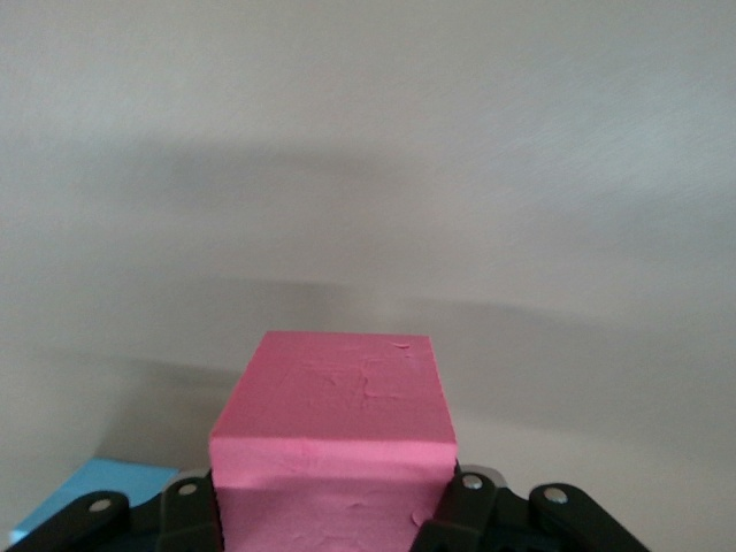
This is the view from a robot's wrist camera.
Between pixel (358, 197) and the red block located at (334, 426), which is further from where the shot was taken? pixel (358, 197)
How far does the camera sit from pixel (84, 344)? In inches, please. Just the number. 10.5
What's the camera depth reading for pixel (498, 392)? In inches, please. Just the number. 9.9
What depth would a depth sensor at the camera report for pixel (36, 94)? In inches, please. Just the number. 9.1
